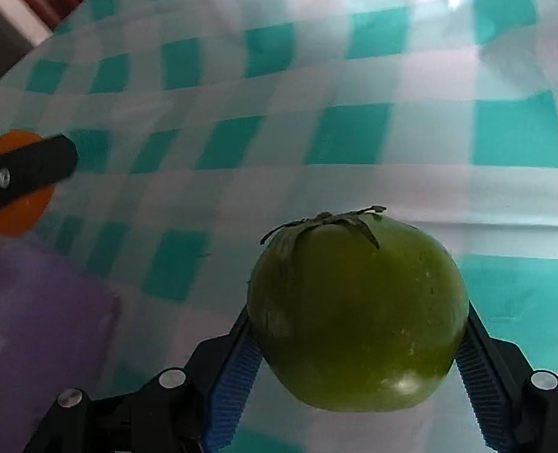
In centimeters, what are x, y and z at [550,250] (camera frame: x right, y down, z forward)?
(12.8, 1.3, 14.1)

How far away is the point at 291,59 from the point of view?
12.86 inches

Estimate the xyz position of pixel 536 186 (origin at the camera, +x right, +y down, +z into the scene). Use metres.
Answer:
(0.133, -0.021, 0.158)

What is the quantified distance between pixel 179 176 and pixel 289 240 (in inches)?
9.74

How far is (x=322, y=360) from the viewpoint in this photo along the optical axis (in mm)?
81

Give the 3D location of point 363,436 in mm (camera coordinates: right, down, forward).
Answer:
(35, 99, 150)

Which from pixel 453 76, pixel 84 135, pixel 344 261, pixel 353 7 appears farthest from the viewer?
pixel 84 135

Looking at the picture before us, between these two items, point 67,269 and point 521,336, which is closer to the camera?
point 521,336

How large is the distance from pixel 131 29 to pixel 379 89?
0.32m

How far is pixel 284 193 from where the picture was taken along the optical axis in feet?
0.80

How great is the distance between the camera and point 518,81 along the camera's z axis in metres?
0.19

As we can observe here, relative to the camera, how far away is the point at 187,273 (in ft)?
0.85

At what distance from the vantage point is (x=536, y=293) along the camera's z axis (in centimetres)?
13.7

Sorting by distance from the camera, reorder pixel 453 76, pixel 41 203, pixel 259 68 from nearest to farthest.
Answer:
1. pixel 41 203
2. pixel 453 76
3. pixel 259 68

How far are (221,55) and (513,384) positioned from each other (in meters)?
0.39

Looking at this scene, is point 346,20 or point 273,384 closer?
point 273,384

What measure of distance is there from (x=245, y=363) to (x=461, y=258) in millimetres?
121

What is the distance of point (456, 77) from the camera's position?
219mm

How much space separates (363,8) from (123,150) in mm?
306

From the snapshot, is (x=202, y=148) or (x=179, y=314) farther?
(x=202, y=148)

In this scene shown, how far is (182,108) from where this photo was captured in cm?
38.5

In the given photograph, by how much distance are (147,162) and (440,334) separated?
0.35 m

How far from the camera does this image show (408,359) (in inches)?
2.96
